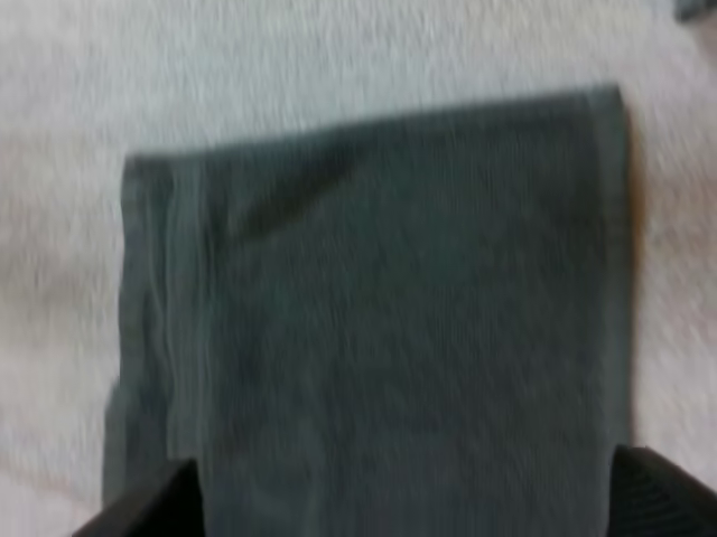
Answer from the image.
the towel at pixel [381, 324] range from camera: 34cm.
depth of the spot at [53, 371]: 44cm.
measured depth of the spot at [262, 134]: 37cm.
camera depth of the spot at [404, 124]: 33cm.
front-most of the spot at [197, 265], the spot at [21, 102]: The spot at [197, 265].
